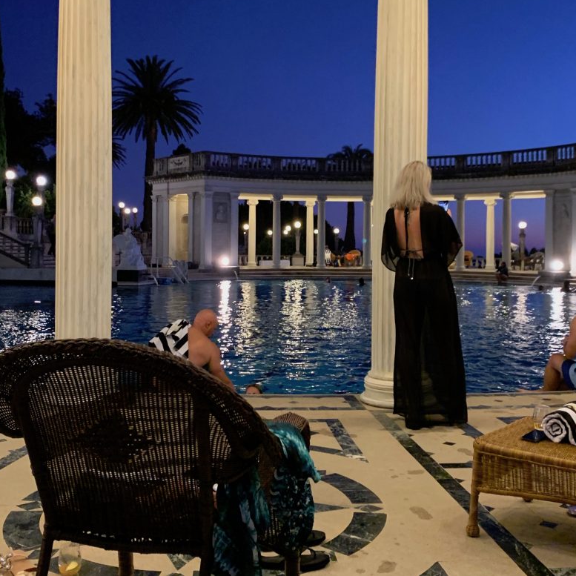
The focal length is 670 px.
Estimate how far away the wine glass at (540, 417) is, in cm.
341.0
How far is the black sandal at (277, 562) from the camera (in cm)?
294.5
